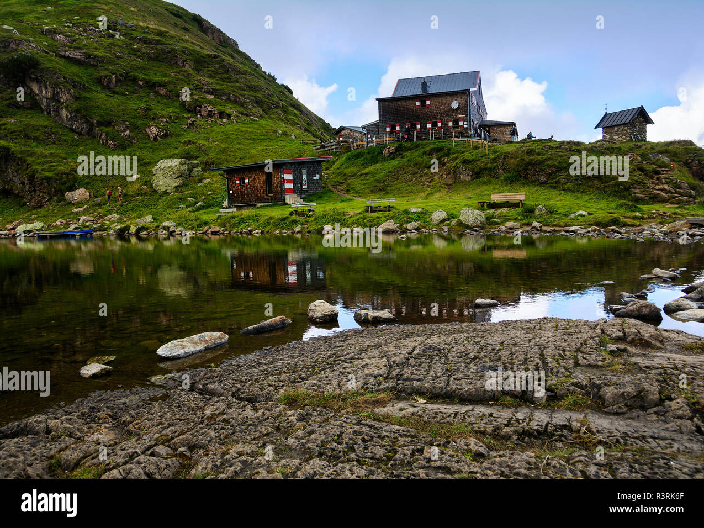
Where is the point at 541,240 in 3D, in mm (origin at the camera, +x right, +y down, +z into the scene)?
(15054, -1870, 31610)

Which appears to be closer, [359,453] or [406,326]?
[359,453]

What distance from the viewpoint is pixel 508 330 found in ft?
33.3

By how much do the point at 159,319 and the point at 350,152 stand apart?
64.1m

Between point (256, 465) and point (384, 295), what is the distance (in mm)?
11369

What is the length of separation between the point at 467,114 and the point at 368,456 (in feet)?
233

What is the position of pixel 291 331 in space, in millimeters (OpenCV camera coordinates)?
(-1839, 2052, 12190)

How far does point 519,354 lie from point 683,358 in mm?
2781

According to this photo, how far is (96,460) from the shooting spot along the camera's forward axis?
17.7ft

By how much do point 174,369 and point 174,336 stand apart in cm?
289

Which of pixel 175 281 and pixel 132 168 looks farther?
pixel 132 168

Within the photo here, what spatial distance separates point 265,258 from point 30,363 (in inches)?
708

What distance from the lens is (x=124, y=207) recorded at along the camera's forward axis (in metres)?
66.5

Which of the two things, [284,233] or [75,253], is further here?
[284,233]

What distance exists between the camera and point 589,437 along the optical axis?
533 cm

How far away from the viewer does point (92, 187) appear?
72230 mm

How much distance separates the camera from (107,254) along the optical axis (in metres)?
34.1

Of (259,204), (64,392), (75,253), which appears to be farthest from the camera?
(259,204)

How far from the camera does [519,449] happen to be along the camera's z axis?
17.2 ft

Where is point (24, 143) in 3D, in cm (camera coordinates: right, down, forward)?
(-6342, -2335, 7706)

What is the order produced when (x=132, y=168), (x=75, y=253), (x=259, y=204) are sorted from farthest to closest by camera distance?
(x=132, y=168)
(x=259, y=204)
(x=75, y=253)

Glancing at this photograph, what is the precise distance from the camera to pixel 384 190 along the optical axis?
59118 mm

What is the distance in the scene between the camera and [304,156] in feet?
245
